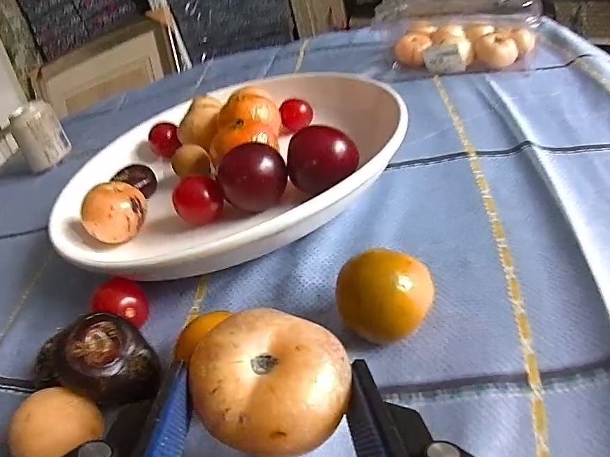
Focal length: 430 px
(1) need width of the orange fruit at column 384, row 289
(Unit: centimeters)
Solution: About 3.8 cm across.
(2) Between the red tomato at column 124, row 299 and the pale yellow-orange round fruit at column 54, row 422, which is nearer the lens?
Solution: Going with the pale yellow-orange round fruit.
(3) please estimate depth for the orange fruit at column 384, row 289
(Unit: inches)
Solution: 6.1 in from the camera.
